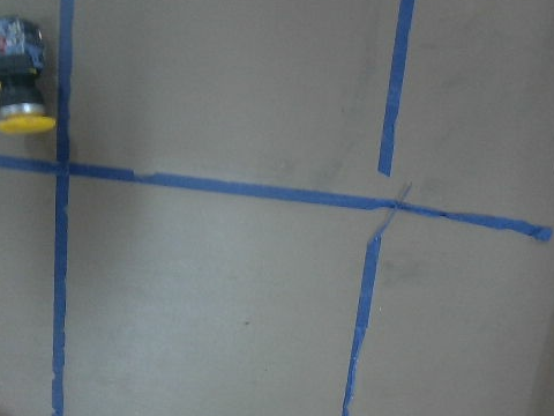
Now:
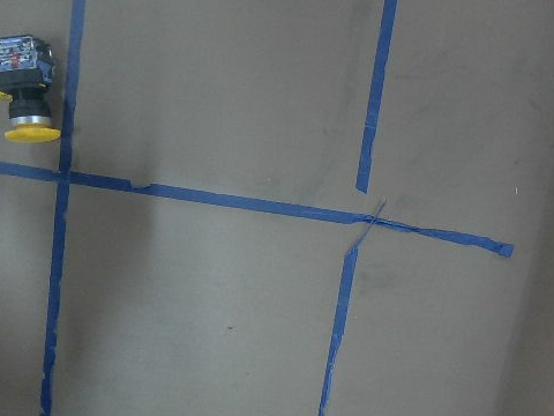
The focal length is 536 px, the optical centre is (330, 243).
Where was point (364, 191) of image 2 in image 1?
[387, 173]
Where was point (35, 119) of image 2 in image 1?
[27, 107]
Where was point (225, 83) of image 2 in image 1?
[231, 59]
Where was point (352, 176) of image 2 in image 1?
[374, 157]
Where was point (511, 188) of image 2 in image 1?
[550, 166]
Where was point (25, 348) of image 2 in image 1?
[33, 349]
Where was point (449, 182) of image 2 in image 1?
[481, 161]
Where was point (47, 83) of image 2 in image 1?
[38, 69]
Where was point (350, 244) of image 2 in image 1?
[373, 232]
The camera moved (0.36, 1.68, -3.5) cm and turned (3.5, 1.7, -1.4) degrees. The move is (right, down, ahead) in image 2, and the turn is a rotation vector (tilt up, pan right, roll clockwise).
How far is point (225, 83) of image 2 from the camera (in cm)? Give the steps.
Match in image 1: (231, 59)
Lens distortion: small
Corrected for the turn = (231, 59) rotated by (-3.5, -1.7, 1.4) degrees = (221, 91)
Parallax in y = 91 - 83 = 8 px, too small to triangulate
Estimated depth: about 42.9 cm
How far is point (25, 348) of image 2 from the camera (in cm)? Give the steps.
Match in image 1: (33, 349)
Lens distortion: small
Corrected for the turn = (33, 349) rotated by (-3.5, -1.7, 1.4) degrees = (5, 378)
Parallax in y = 378 - 348 = 30 px
Pixels from centre = 378 - 243 = 135 px
Depth = (focal length * move down - pixels from centre * move ahead) / parallax = (536 * 1.68 - 135 * (-3.5)) / 30 = (900.48 - (-472.5)) / 30 = 1372.98 / 30 = 45.8 cm
